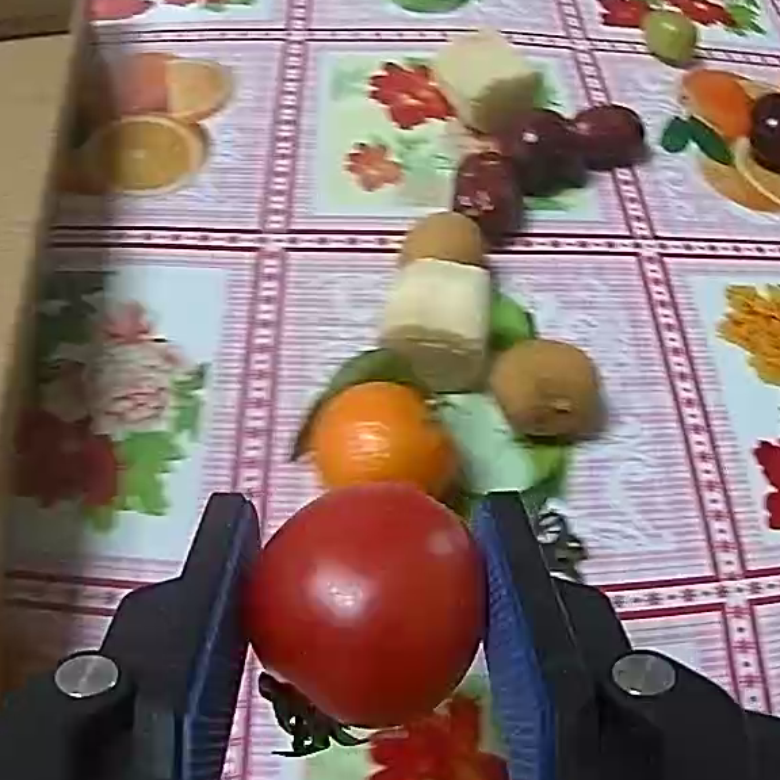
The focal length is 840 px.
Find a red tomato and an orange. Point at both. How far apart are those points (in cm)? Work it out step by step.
Red tomato: at (370, 589), depth ~ 9.8 cm
Orange: at (377, 431), depth ~ 18.8 cm
Offset across the image ~ 0.6 cm
Depth offset = 18.8 - 9.8 = 9.0 cm
Total distance = sqrt(offset across the image**2 + depth offset**2) = sqrt(0.6**2 + 9.0**2) = 9.0 cm
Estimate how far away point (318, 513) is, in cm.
10.9
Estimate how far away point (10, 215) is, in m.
0.266
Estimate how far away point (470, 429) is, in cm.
22.3
